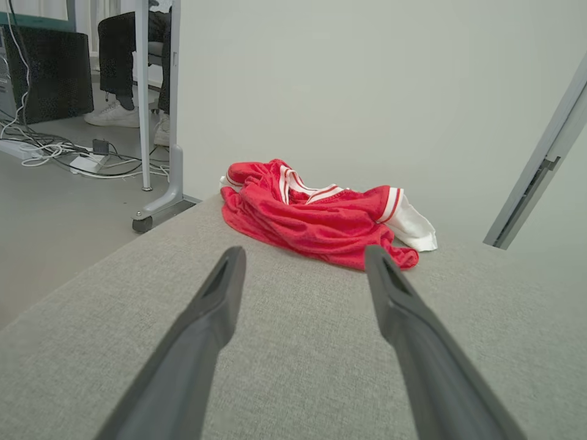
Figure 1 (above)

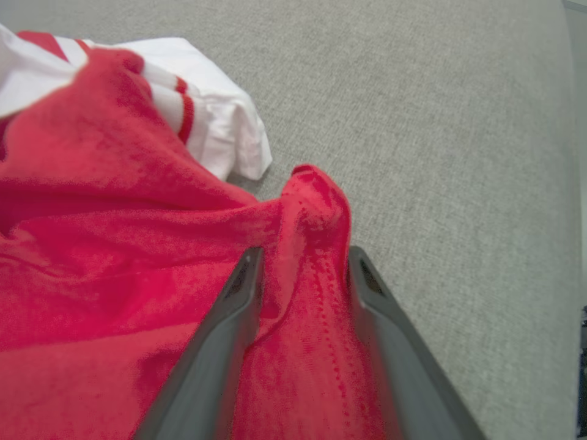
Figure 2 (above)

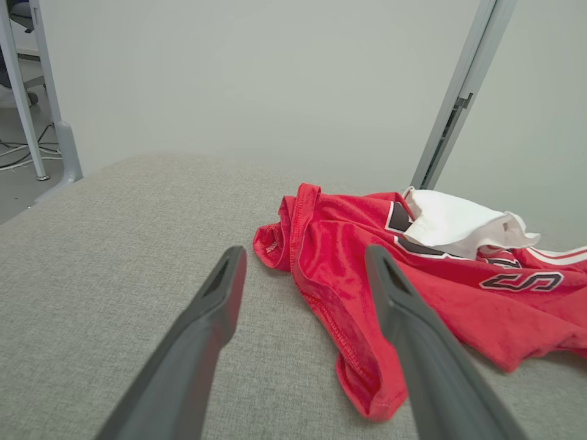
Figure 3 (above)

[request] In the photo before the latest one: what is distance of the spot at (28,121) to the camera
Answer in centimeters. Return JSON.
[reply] {"estimate_cm": 9.3}
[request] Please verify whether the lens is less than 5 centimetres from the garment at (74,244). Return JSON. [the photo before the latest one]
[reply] {"estimate": false}
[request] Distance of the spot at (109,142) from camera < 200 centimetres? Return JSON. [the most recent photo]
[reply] {"estimate": true}
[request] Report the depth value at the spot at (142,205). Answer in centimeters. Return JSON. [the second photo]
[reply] {"estimate_cm": 10.4}
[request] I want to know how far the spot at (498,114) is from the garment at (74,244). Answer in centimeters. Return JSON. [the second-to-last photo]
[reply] {"estimate_cm": 21.4}
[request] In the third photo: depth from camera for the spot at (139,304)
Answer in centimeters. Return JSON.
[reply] {"estimate_cm": 21.3}
